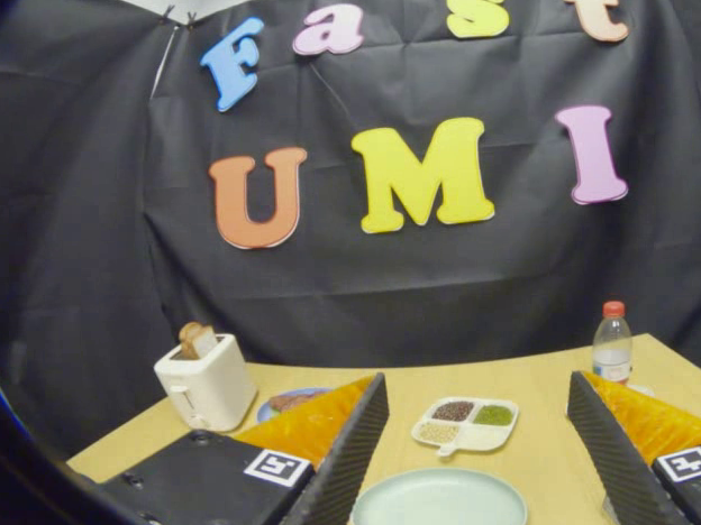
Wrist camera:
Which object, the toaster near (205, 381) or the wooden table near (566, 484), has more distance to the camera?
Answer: The toaster.
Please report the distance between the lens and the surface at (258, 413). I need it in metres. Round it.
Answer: 0.64 metres.
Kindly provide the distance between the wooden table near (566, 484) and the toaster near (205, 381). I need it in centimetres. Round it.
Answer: 57 centimetres.
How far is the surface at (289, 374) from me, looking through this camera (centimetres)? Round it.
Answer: 88 centimetres.
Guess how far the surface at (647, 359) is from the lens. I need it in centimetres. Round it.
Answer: 54 centimetres.
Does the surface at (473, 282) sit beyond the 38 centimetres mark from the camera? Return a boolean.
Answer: True
